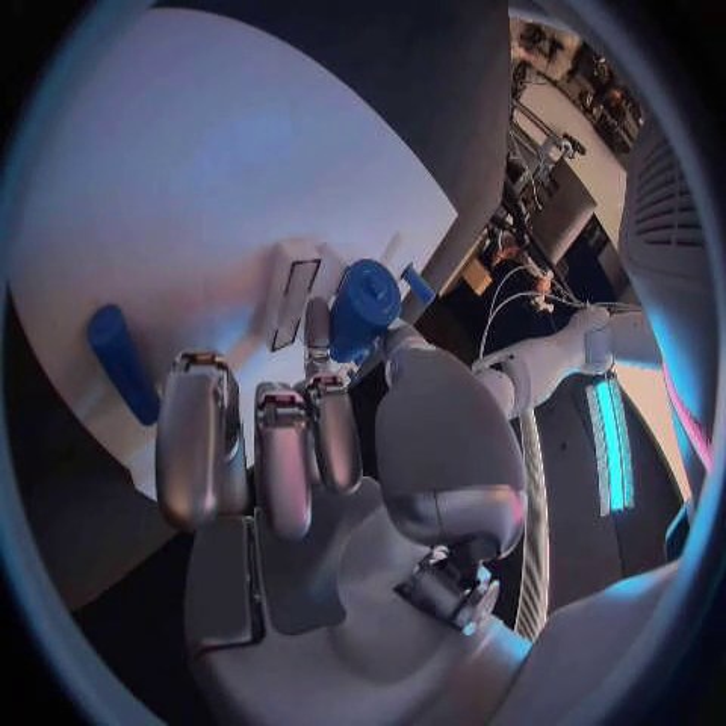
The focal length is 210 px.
Guess how far the spot at pixel (x=313, y=174) is from the lens.
[A] 13.2 cm [B] 23.5 cm [C] 7.4 cm [D] 4.2 cm
[C]
Estimate how far the spot at pixel (x=180, y=304) lies from the spot at pixel (x=307, y=251) in the physical scene.
[A] 6.2 cm [B] 3.3 cm [C] 1.8 cm [D] 11.6 cm
[A]
Is the spot at pixel (x=303, y=268) less than 20 cm from the camera?
[A] No [B] Yes
[B]
What's the depth to the spot at pixel (x=319, y=138)?
[A] 9.1 cm [B] 3.1 cm [C] 4.4 cm [D] 6.3 cm
[D]
